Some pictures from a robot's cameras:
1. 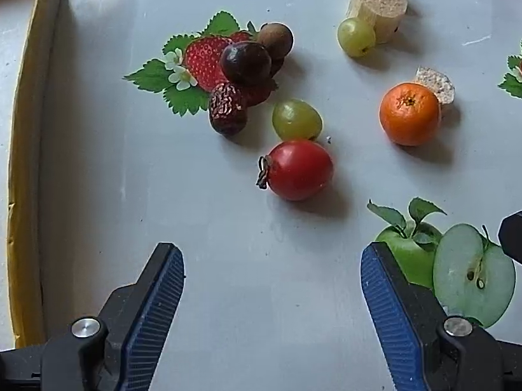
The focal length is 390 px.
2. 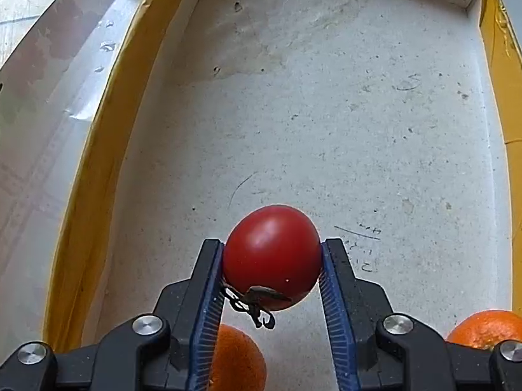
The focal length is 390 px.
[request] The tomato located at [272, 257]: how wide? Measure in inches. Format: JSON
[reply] {"value_in": 1.1}
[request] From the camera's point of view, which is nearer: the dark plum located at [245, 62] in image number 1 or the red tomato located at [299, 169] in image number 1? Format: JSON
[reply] {"value": "red tomato"}
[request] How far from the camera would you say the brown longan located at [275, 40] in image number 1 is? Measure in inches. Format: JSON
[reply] {"value_in": 8.7}
